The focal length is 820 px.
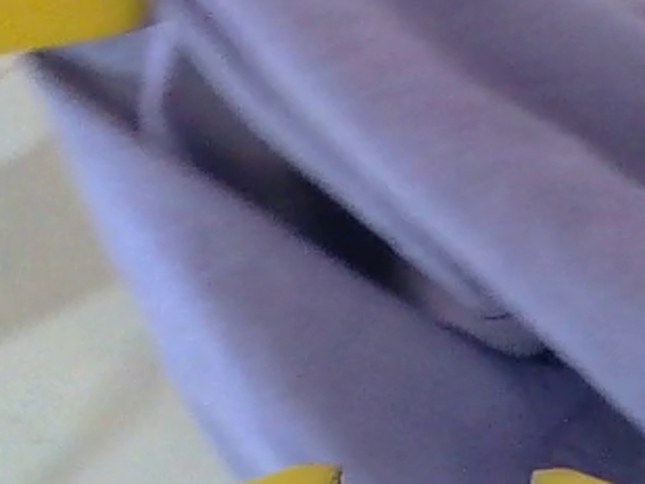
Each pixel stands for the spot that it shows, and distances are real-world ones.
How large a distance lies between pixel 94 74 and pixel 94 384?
243 millimetres

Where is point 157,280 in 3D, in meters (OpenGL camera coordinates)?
(-0.031, -0.007, -0.162)

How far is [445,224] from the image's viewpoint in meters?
0.13

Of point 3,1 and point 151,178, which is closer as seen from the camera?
point 3,1

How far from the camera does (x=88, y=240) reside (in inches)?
16.02

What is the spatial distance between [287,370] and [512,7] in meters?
0.08

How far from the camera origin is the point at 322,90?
0.12 meters

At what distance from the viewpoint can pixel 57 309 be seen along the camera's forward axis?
15.45 inches

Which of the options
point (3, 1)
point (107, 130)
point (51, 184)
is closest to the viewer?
point (3, 1)

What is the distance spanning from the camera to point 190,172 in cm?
15.5

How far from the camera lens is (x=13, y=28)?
4.96 inches

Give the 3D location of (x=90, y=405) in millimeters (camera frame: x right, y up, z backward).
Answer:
(-96, -69, -363)

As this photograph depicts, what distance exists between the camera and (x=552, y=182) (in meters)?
0.13

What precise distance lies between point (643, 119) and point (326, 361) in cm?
7.9

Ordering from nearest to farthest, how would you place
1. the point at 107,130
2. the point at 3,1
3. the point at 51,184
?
1. the point at 3,1
2. the point at 107,130
3. the point at 51,184

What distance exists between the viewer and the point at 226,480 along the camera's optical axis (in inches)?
12.90

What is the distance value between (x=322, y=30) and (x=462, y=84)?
0.02 meters

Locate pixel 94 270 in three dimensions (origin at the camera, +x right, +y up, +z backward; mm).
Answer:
(-104, -13, -398)

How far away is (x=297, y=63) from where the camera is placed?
123 millimetres

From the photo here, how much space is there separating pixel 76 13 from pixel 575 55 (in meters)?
0.08

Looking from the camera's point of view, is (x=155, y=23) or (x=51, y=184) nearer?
(x=155, y=23)

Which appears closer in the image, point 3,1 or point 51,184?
point 3,1

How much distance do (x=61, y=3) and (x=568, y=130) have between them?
8.5 centimetres
